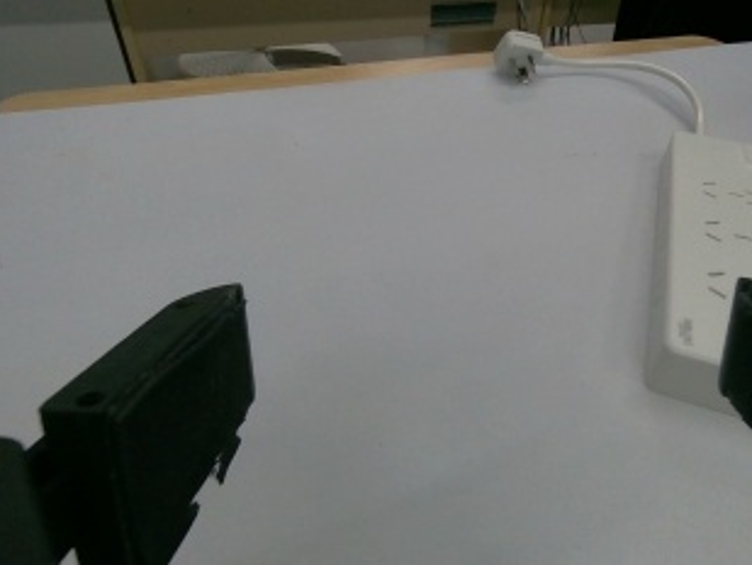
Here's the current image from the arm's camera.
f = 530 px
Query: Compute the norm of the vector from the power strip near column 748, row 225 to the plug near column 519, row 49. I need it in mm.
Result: 258
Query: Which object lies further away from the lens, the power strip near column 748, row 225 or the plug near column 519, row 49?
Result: plug
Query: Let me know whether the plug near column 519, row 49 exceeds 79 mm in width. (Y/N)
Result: N
